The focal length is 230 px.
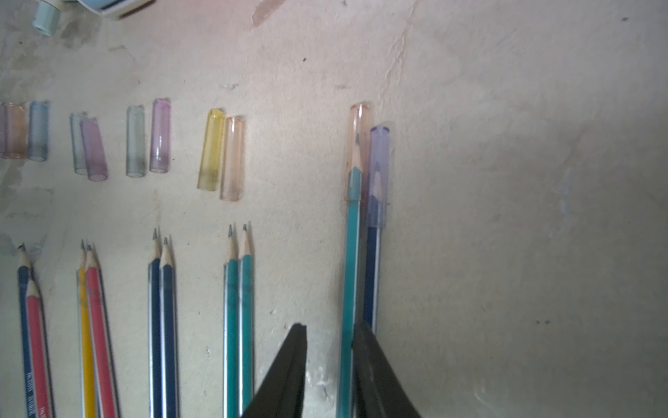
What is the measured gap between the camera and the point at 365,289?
4.52 inches

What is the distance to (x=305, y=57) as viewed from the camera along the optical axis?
14.4cm

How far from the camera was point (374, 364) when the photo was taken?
0.235ft

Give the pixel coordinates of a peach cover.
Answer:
[359, 144]

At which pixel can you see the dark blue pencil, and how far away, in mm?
[372,275], 115 mm

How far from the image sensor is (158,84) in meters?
0.17

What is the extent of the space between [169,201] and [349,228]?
124 millimetres

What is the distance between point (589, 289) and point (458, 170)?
6.8 centimetres

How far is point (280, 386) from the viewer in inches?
2.53

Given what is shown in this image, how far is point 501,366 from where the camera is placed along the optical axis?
101 mm

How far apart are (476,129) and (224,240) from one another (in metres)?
0.15

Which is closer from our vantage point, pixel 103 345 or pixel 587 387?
pixel 587 387

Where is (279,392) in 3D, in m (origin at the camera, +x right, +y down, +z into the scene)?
(-0.013, 0.046, 0.062)

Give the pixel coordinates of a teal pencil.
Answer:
[352,254]

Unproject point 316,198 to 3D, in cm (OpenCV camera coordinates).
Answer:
(-0.7, -0.5, 13.1)

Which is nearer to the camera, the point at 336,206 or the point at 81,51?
the point at 336,206

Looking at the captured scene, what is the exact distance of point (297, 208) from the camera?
133 millimetres

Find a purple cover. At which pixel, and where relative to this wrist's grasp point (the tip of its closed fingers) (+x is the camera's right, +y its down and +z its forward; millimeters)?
(379,174), offset (25, -67, 27)

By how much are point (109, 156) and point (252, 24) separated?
0.456 ft

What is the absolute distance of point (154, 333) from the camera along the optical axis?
0.459ft
